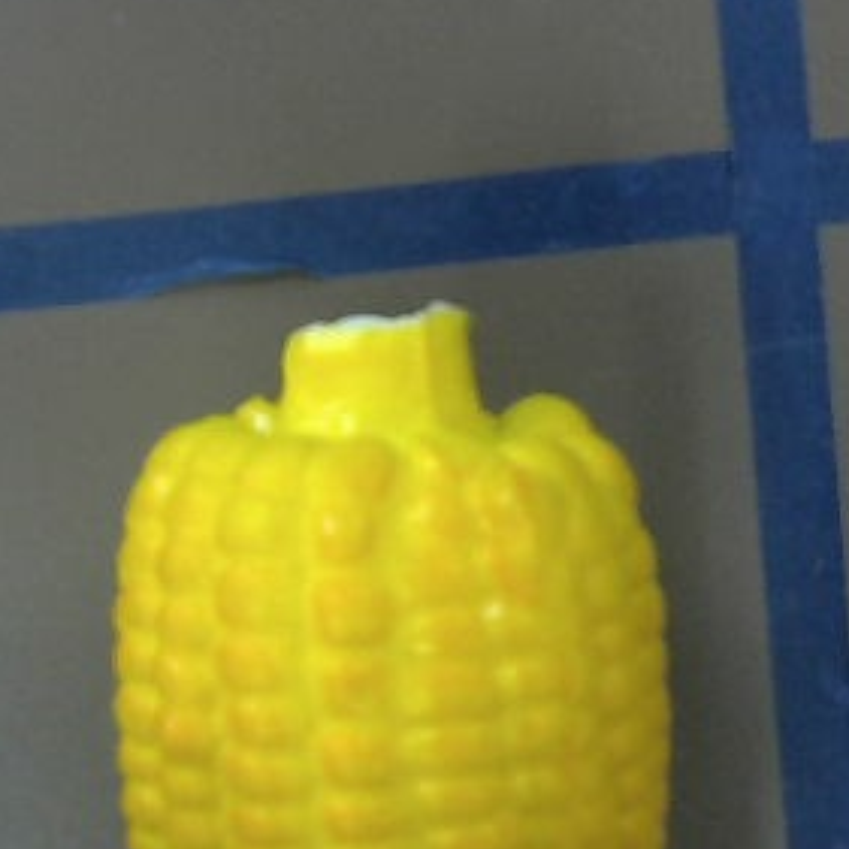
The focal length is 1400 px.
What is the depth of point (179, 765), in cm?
12.9
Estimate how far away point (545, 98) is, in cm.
16.5
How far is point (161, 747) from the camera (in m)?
0.130
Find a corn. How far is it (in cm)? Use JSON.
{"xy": [391, 705], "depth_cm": 12.2}
